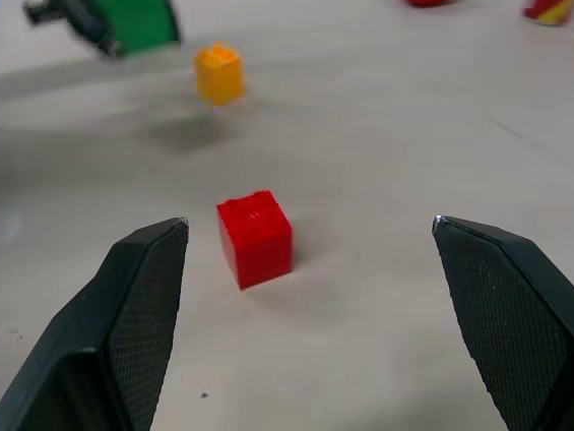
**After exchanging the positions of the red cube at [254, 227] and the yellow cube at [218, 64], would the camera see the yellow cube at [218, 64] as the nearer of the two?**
yes

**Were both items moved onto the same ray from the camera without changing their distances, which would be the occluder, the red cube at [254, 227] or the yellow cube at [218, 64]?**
the red cube

